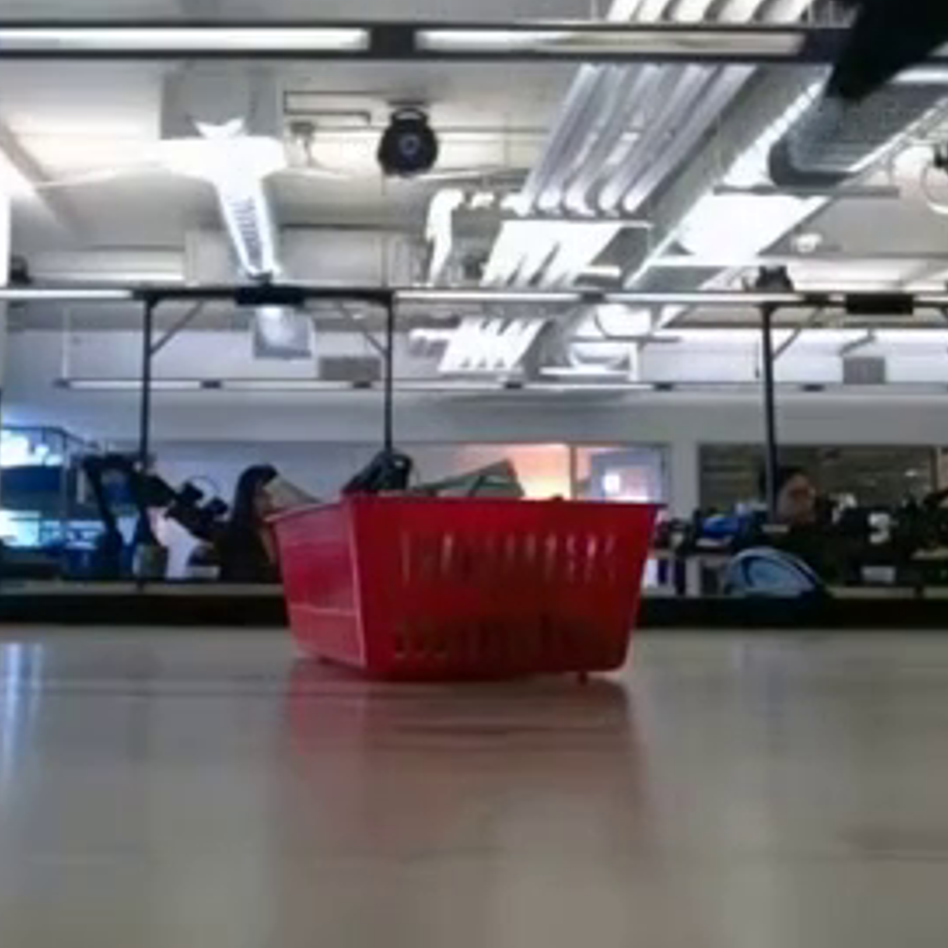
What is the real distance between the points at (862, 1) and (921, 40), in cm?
9.5
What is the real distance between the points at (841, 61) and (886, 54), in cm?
1.6
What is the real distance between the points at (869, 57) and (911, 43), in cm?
1.5
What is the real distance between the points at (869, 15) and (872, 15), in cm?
0.1
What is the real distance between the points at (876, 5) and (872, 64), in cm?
2.5
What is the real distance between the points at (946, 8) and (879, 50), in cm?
2.8
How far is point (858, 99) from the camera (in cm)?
42.3
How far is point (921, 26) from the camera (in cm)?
42.3
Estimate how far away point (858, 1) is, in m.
0.347
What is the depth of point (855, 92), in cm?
42.4
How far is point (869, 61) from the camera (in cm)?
42.4
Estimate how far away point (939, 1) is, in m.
0.423
